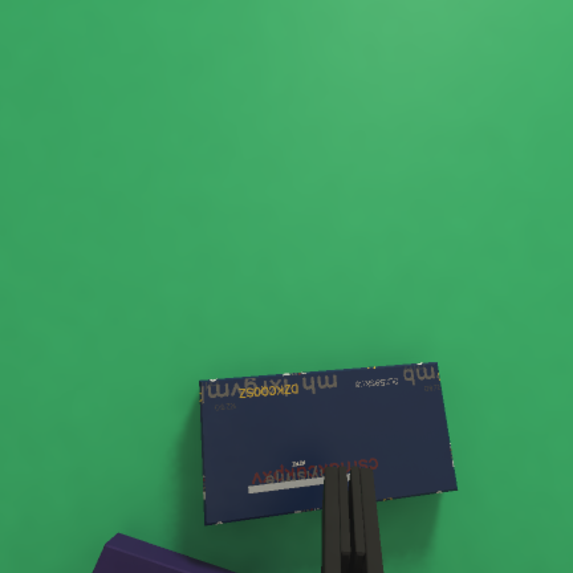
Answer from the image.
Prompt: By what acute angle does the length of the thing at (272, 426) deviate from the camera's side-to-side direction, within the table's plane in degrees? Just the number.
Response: 5

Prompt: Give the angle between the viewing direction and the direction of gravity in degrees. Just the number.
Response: 20

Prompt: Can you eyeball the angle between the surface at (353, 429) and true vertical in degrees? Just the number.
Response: 90

